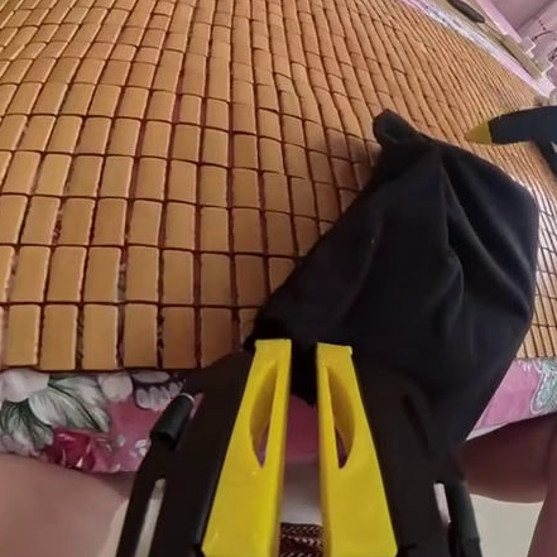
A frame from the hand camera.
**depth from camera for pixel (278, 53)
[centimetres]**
~37.8 cm

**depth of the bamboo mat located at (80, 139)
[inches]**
~9.5 in

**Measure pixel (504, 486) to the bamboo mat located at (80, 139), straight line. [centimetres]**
~65.7 cm

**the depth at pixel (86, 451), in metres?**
~0.184 m

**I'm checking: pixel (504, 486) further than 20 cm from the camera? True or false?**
True

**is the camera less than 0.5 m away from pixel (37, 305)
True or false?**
True

